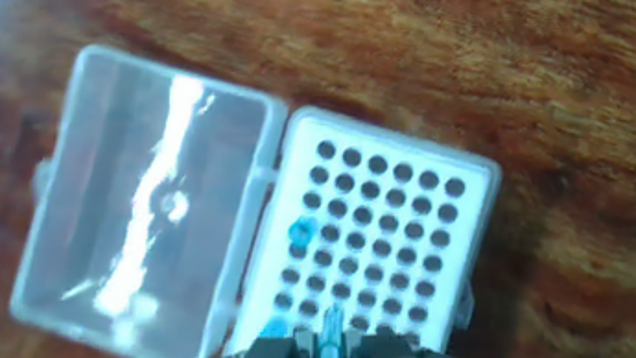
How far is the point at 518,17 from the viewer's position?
36.9 centimetres

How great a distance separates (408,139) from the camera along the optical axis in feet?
1.08

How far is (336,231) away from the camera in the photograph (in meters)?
0.33

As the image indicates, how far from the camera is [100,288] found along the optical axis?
1.306 feet

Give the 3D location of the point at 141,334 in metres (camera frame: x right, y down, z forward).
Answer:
(-0.083, 0.072, 0.400)

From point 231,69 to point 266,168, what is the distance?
0.05 metres

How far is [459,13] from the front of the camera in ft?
1.22

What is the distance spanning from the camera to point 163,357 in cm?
40.0

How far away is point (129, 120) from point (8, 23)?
72mm

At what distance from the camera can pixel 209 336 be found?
39.7cm

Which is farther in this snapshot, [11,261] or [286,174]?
[11,261]

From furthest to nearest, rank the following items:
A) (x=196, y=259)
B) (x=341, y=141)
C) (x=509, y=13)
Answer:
(x=196, y=259), (x=509, y=13), (x=341, y=141)

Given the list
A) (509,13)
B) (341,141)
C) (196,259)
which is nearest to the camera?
(341,141)

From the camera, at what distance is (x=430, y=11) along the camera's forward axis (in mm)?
372

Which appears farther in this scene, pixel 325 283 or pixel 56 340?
pixel 56 340

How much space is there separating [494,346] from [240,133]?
0.500 ft

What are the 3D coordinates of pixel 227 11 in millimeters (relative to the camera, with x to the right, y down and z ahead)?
(-42, -77, 379)

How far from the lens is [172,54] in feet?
1.26

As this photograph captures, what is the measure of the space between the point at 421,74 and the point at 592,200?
0.316ft

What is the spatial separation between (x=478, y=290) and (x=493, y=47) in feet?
0.37

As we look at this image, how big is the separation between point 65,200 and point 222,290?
84mm

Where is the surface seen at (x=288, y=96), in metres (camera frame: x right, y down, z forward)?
(-0.014, -0.038, 0.381)
